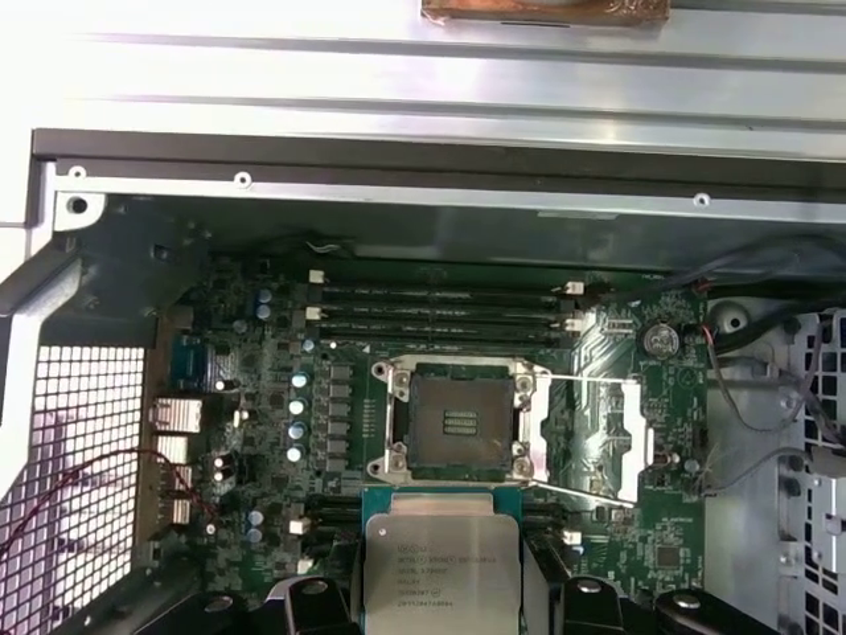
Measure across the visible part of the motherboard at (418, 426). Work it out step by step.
Physical size ≈ 28.4 cm
Endpoints: (196, 429), (705, 424)
Size in the image = √((705 - 196)² + (429 - 424)²) = 509 px
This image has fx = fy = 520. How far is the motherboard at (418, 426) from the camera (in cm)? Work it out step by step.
Distance = focal length × physical size / size in the image = 520 × 28.4 / 509 = 29.0 cm
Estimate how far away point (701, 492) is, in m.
0.30
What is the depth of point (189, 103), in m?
0.33
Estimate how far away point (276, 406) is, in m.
0.30
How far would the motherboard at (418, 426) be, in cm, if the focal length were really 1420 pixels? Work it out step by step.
Distance = focal length × physical size / size in the image = 1420 × 28.4 / 509 = 79.2 cm
